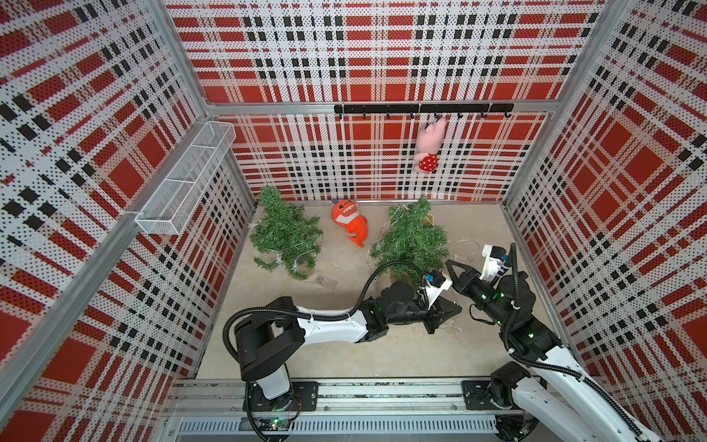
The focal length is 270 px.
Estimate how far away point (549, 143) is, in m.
0.995
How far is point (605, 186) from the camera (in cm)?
76.2
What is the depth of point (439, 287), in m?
0.641
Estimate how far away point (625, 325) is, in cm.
70.9
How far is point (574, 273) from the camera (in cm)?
88.0
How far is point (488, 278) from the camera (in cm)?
65.7
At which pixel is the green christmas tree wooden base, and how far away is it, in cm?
(288, 236), 77.6 cm
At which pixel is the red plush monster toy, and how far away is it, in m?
(346, 213), 1.088 m
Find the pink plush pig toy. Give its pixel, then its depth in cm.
(430, 139), 94.3 cm
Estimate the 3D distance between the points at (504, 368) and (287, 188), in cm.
105.3
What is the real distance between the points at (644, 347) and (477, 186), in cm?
76.8
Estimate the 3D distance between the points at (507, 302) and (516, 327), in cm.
6.9
